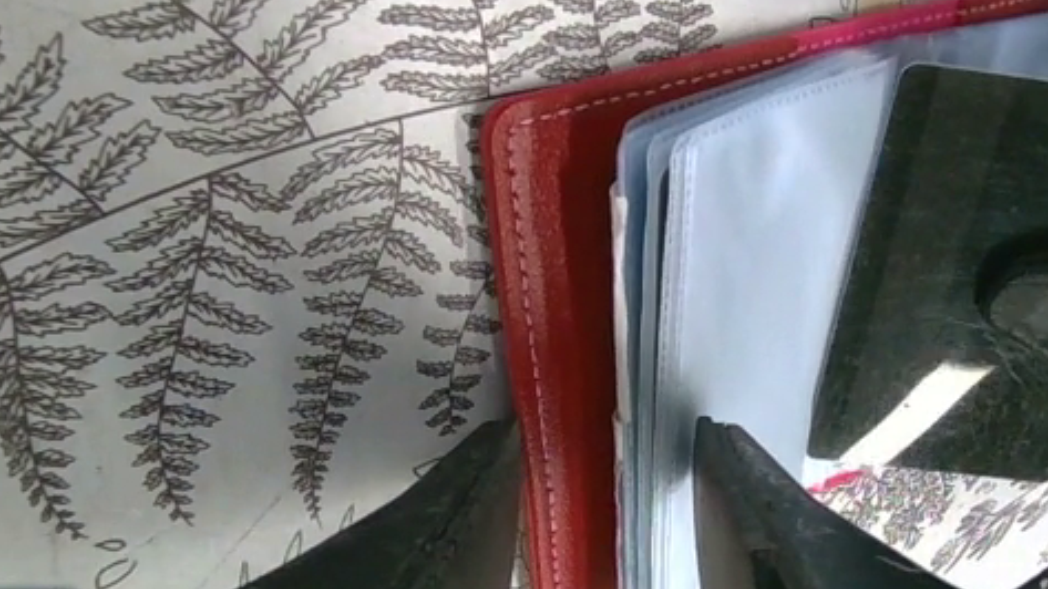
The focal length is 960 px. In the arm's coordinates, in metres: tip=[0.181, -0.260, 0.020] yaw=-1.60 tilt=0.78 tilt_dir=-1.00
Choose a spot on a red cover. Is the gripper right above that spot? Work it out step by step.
Red cover: pixel (552, 224)
Going straight down, the gripper lands at: (601, 438)
Offset right in the picture ≈ -0.004 m
Offset up in the picture ≈ 0.036 m
Picture right, in the arm's axes = (cos(yaw), sin(yaw)) = (cos(-1.60), sin(-1.60)) = (-0.029, -1.000)
Picture up, in the arm's axes = (-sin(yaw), cos(yaw)) = (1.000, -0.029)
Move = offset right × picture right + offset up × picture up = -0.004 × (-0.029, -1.000) + 0.036 × (1.000, -0.029) = (0.036, 0.003) m
Target = tip + move = (0.181, -0.260) + (0.036, 0.003) = (0.217, -0.257) m
Distance to move = √(0.036² + 0.003²) = 0.036 m
Lined up (within 0.02 m)? 0.036 ≥ 0.02, so no
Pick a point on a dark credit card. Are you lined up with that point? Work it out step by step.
Dark credit card: pixel (987, 224)
Going straight down, the gripper lands at: (601, 438)
Offset right in the picture ≈ 0.076 m
Offset up in the picture ≈ 0.023 m
Picture right, in the arm's axes = (cos(yaw), sin(yaw)) = (cos(-1.60), sin(-1.60)) = (-0.029, -1.000)
Picture up, in the arm's axes = (-sin(yaw), cos(yaw)) = (1.000, -0.029)
Move = offset right × picture right + offset up × picture up = 0.076 × (-0.029, -1.000) + 0.023 × (1.000, -0.029) = (0.021, -0.077) m
Target = tip + move = (0.181, -0.260) + (0.021, -0.077) = (0.202, -0.337) m
Distance to move = √(0.021² + (-0.077)²) = 0.080 m
Lined up (within 0.02 m)? 0.080 ≥ 0.02, so no
